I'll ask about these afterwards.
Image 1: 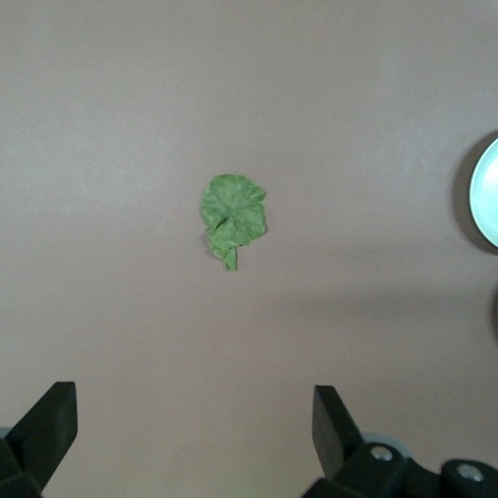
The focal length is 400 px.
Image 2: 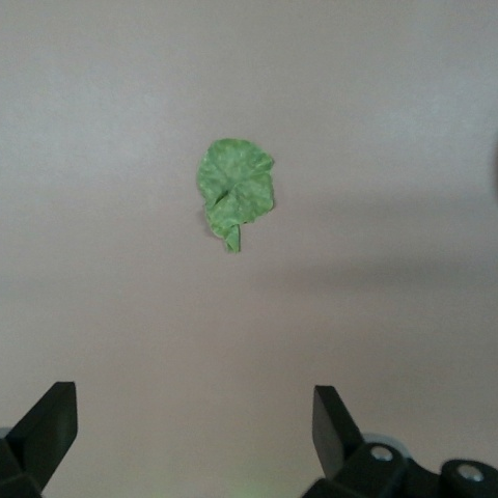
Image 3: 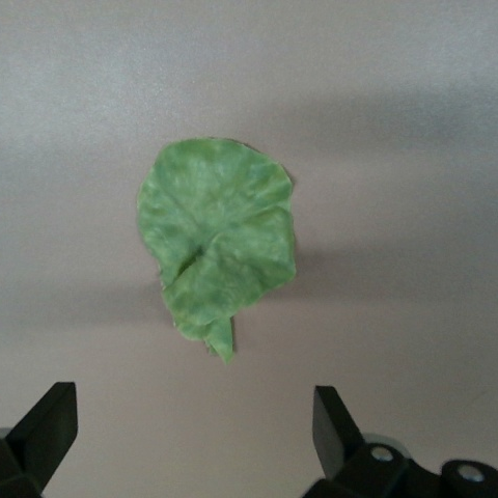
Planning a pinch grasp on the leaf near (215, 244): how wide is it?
Around 9.4 cm, I'd say.
